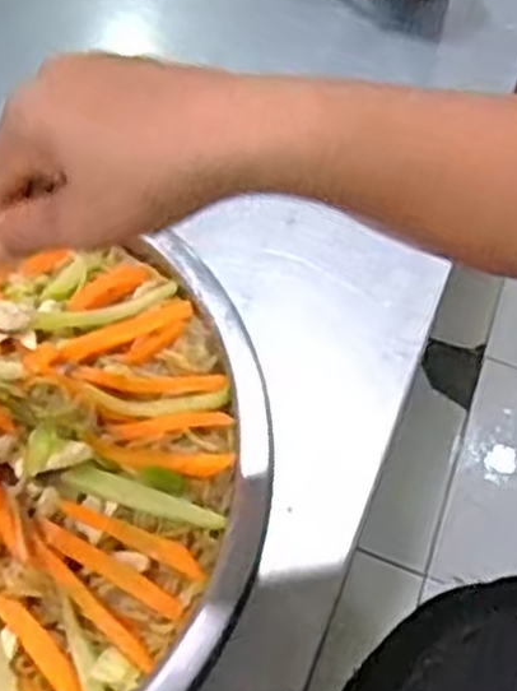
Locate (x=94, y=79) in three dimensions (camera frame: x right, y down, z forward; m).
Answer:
(-0.056, -0.091, 0.307)

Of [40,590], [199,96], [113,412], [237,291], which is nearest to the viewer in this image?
[199,96]

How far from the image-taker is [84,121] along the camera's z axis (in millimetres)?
301

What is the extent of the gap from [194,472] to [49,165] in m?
0.201

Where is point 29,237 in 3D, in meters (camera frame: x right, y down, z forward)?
(-0.085, -0.040, 0.333)

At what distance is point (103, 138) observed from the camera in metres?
0.301

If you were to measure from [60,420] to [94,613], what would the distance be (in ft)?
0.303

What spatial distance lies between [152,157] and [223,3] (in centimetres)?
52.4

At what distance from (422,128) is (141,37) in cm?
51.3

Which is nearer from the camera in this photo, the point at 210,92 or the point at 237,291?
the point at 210,92

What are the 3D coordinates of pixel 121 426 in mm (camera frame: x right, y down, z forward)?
(-70, 41, 468)

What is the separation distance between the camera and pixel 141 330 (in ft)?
1.639

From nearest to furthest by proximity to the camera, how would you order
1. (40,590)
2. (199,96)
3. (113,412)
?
(199,96) → (40,590) → (113,412)

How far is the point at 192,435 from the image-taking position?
1.559 feet

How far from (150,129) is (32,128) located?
42 millimetres

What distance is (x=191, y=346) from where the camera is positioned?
1.651 feet

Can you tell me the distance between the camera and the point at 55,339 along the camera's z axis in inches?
18.87

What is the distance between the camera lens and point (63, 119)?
30.2 cm

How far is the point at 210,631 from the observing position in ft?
1.396

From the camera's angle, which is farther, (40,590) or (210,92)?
(40,590)

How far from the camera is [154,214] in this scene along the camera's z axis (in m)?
0.311

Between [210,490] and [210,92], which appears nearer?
[210,92]

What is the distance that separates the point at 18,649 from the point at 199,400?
14.8 centimetres
